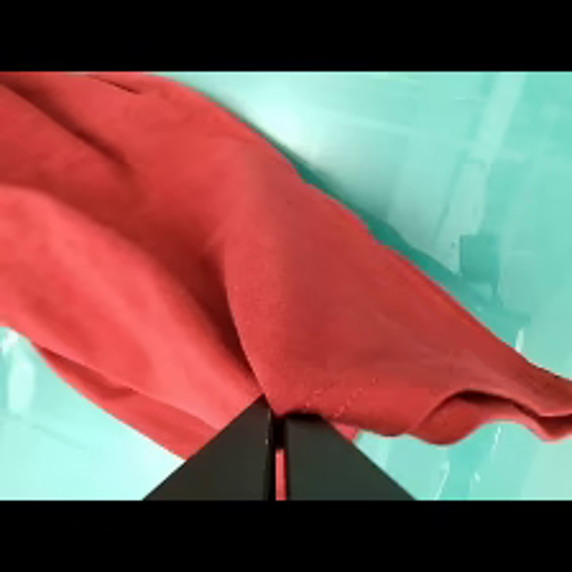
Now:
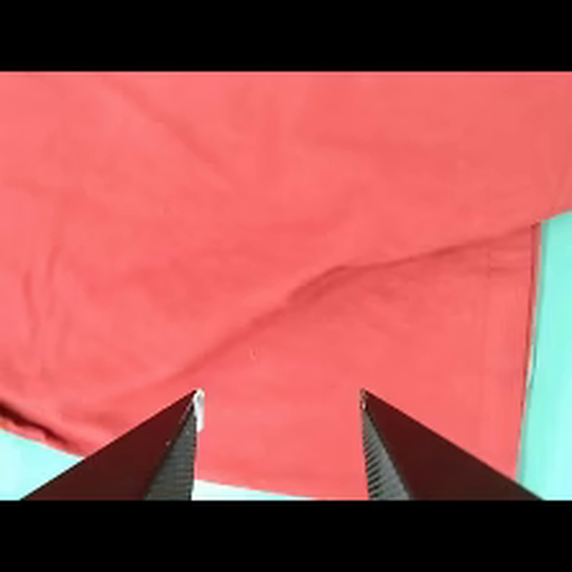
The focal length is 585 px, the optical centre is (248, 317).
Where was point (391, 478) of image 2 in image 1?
on the gripper
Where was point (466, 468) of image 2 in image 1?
on the gripper
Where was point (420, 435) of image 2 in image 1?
on the gripper
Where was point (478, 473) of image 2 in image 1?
on the gripper
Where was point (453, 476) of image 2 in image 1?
on the gripper
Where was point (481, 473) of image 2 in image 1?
on the gripper
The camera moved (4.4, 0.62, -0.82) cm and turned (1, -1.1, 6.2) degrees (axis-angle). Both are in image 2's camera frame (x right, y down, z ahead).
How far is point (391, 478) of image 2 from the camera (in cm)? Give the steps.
Match in image 1: it moves with the camera, so can't triangulate
Depth ≈ 13.1 cm
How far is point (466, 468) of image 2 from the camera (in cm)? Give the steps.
Match in image 1: it moves with the camera, so can't triangulate
Depth ≈ 11.4 cm
